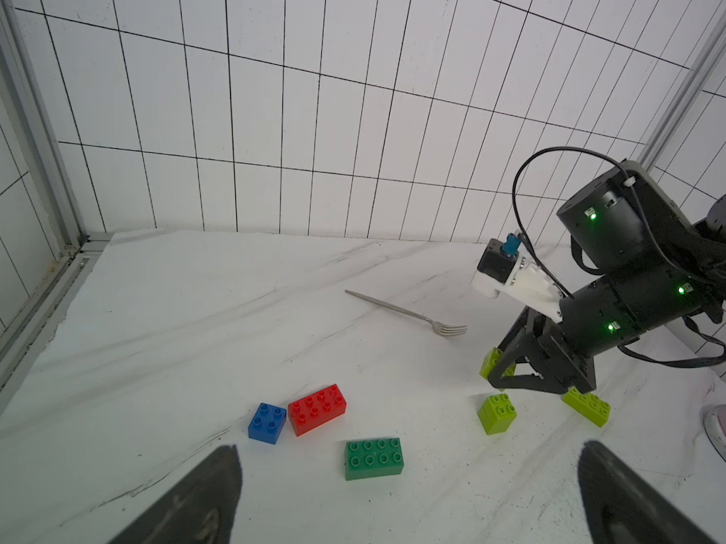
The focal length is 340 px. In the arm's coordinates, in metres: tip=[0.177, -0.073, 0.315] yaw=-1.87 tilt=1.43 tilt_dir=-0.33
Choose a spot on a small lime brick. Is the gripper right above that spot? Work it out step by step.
Small lime brick: pixel (497, 412)
Spot straight below the gripper: below the image
Offset right in the image: about 0.194 m
Offset up in the image: about 0.205 m
Image right, in the arm's axes = (cos(yaw), sin(yaw)) = (cos(-1.87), sin(-1.87)) = (-0.295, -0.956)
Image up, in the arm's axes = (-sin(yaw), cos(yaw)) = (0.956, -0.295)
Move = offset right * image right + offset up * image up = 0.194 * (-0.295, -0.956) + 0.205 * (0.956, -0.295) = (0.139, -0.246) m
New position = tip + move = (0.177, -0.073) + (0.139, -0.246) = (0.316, -0.319) m
Length of the move = sqrt(0.139^2 + (-0.246)^2) = 0.283 m
Lined up (within 0.02 m)? 0.283 >= 0.02, so no
